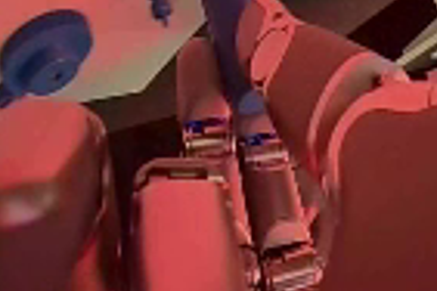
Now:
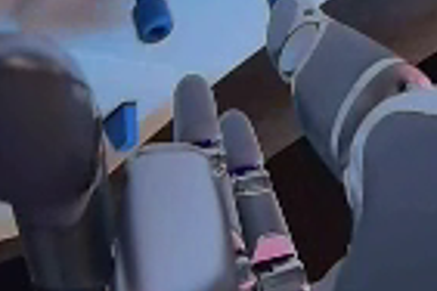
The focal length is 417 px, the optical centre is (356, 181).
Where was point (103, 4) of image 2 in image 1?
out of view
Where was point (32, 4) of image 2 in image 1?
out of view
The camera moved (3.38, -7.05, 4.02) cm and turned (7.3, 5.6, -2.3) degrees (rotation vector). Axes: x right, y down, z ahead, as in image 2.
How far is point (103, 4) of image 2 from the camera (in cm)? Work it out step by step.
Match in image 1: out of view, so can't triangulate
Estimated depth ≈ 13.5 cm
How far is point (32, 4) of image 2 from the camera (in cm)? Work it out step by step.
Match in image 1: out of view, so can't triangulate
Estimated depth ≈ 11.2 cm
